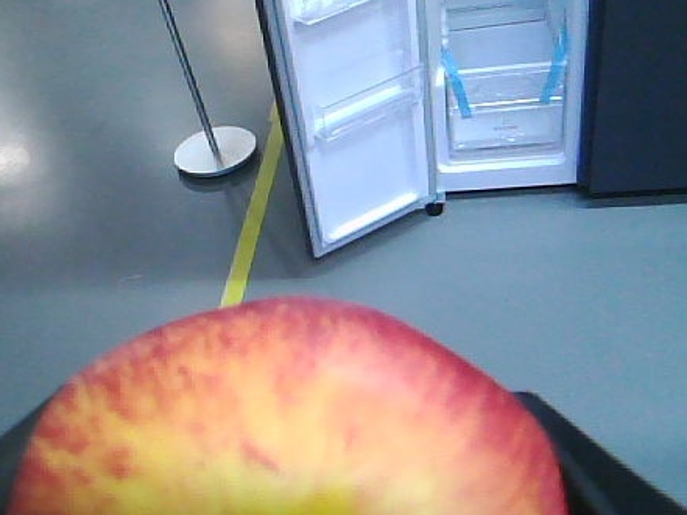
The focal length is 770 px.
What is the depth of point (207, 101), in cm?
279.0
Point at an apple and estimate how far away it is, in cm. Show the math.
Position in the image: (279, 472)
Edges: (17, 473), (558, 473)
Size in pixels = 558 − 17 = 541 px
Real size ≈ 6.3 cm
Distance from the camera = focal length × real size ÷ size in pixels = 770 × 6.3 ÷ 541 = 9.0 cm
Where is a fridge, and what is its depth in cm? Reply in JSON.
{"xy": [424, 27], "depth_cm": 169.1}
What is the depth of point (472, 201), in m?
2.047
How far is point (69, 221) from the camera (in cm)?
233.3
